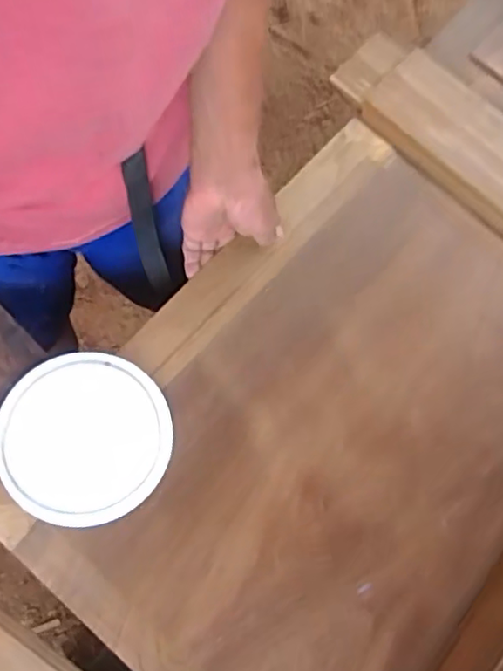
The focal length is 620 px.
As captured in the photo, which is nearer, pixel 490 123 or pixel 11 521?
pixel 11 521

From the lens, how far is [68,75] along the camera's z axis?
0.343 m

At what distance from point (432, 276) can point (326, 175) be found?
0.160m

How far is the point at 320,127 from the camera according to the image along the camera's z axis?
1615 millimetres

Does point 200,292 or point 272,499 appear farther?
point 200,292

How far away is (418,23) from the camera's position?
1754mm

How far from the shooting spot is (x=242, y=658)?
530 millimetres

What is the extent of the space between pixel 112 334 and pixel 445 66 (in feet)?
2.550

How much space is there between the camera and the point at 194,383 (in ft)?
2.051

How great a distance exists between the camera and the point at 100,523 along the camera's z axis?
560 mm

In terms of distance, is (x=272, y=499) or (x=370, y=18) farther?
(x=370, y=18)

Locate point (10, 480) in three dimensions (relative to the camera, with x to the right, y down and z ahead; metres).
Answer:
(-0.234, 0.140, 0.565)

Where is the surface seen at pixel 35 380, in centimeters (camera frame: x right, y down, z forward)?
(-22.1, 4.7, 61.5)

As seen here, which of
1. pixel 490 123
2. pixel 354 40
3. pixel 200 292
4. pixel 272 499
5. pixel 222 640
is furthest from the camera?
pixel 354 40

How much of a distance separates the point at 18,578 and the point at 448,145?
1.006 meters

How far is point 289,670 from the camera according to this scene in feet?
1.737

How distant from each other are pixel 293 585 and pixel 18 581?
2.544 feet

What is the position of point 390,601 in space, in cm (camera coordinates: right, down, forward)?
(13.3, 25.5, 56.3)

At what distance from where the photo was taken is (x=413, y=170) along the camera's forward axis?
758 mm

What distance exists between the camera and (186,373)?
62.8 centimetres

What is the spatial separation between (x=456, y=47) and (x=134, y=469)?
622mm

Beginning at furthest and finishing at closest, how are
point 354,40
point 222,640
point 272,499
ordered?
1. point 354,40
2. point 272,499
3. point 222,640

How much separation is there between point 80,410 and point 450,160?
49.1 centimetres
